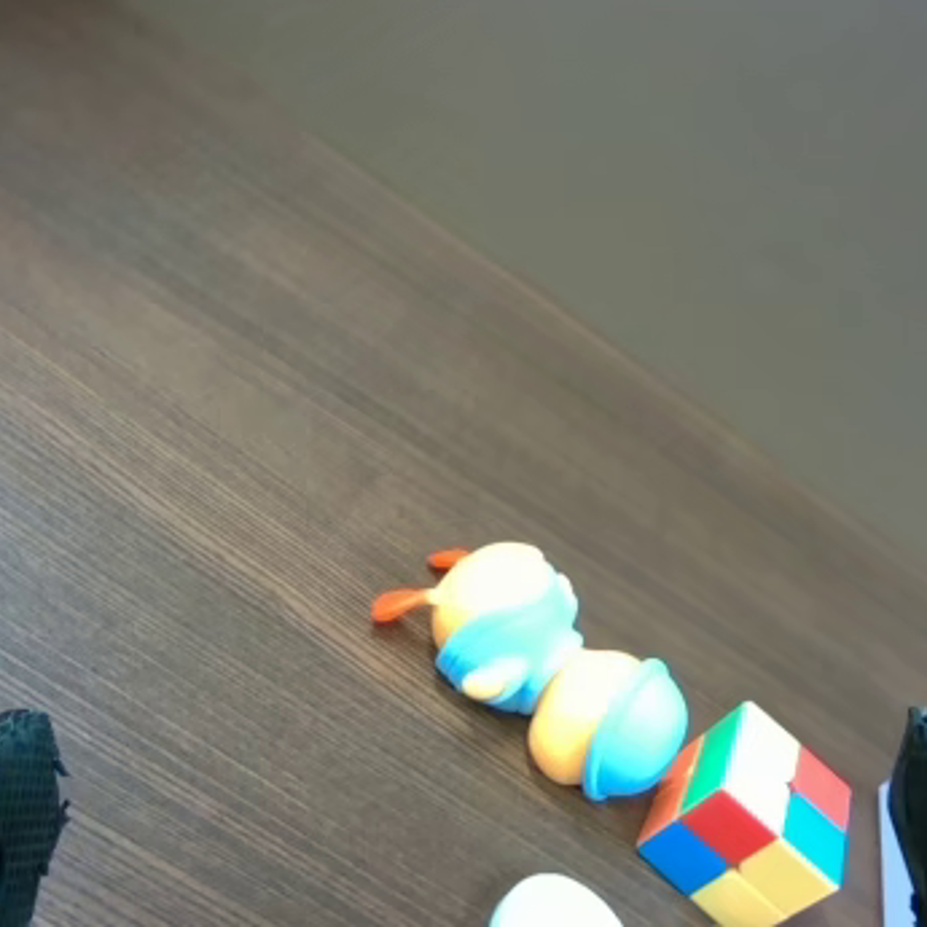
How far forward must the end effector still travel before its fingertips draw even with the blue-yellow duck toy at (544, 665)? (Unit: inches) 6.9
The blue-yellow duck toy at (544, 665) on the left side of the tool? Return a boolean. False
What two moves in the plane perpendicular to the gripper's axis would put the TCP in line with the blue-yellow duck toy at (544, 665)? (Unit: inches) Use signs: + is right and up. 0.9, -5.3
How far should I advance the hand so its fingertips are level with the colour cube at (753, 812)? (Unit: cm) 13.3
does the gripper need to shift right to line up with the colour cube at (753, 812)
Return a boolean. True
